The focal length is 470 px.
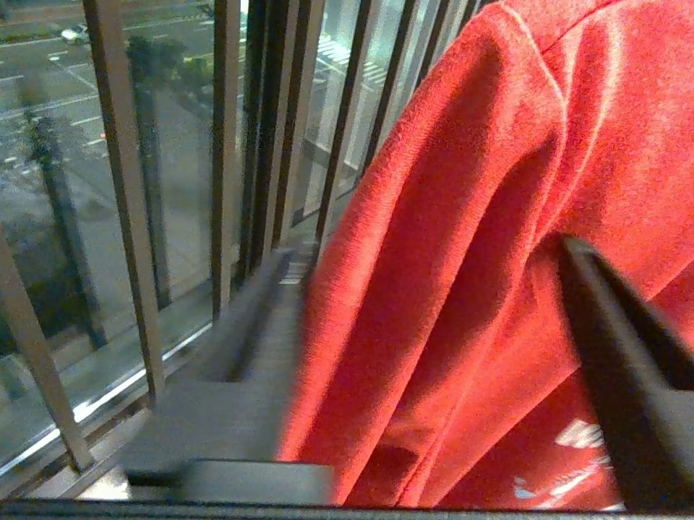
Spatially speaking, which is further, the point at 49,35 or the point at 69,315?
the point at 69,315

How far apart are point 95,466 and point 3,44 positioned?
596 mm

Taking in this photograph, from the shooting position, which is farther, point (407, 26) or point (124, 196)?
point (407, 26)

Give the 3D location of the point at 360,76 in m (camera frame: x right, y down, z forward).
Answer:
(0.023, -0.287, 0.735)

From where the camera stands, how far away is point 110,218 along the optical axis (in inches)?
22.24

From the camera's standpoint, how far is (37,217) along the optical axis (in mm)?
498

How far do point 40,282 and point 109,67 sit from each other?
9.83 inches

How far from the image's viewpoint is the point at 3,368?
56.6 centimetres

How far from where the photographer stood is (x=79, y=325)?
0.62 metres

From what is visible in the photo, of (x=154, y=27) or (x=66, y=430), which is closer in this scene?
(x=154, y=27)

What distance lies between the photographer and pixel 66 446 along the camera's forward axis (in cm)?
70.9

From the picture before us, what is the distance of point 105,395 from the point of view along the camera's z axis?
745 mm

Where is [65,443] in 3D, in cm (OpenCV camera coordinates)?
(-39.3, 25.9, 69.4)

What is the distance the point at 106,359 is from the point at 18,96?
397 millimetres

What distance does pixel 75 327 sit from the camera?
2.030 feet

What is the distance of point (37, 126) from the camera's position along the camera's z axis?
45.3cm

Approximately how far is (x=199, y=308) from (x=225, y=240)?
176mm

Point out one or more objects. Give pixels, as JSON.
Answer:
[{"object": "sleeve", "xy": [429, 248]}]
